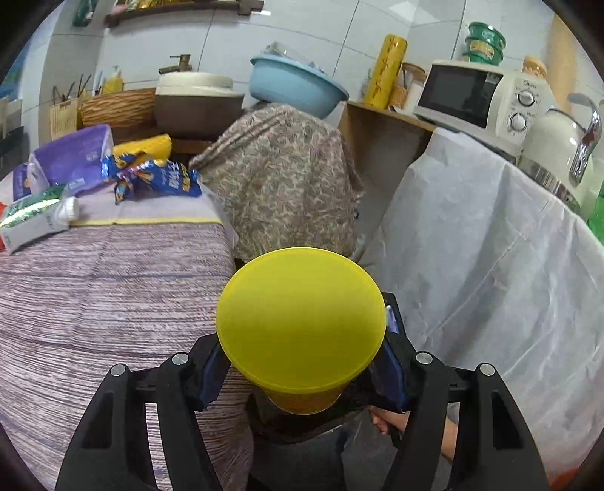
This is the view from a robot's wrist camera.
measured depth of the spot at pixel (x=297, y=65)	472 millimeters
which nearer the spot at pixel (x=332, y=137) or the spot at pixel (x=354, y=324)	the spot at pixel (x=354, y=324)
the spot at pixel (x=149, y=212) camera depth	236 millimeters
